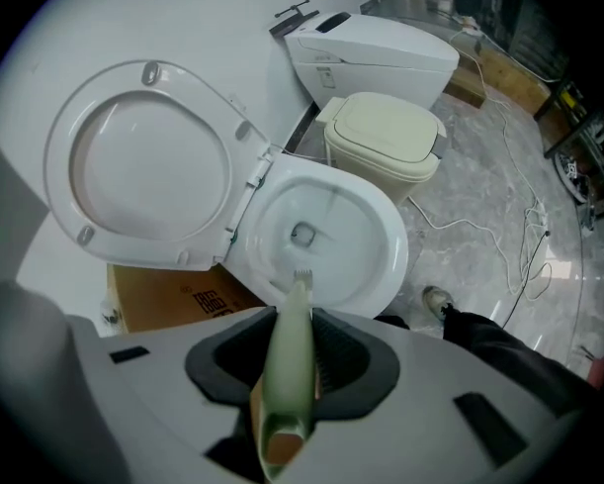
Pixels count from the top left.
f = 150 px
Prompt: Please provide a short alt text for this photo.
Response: A wide-angle view from above a gripper shows bathroom fixtures and a bin on a grey floor.

Prompt: What's the distance to the point at (374, 208) from the camera position, in m? Roughly is fine.
Response: Around 0.27 m

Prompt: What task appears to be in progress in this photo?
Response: Cleaning a toilet bowl

Prompt: Given 0.03 m, is the toilet brush at pixel (293, 364) nearer the camera than that?
Response: No

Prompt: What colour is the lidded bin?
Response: Cream

Prompt: Distance to the point at (324, 99) exceeds distance to the point at (281, 369) by how much, in m? Roughly is fine.
Response: Around 0.47 m

Prompt: What's the z-distance of the point at (265, 300) from the camera, in m? Roughly is fine.
Response: Around 0.33 m

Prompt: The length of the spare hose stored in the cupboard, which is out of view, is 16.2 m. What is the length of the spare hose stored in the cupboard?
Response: 16.2 m

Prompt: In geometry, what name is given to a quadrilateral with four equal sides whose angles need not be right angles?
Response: Such a quadrilateral is called a rhombus.

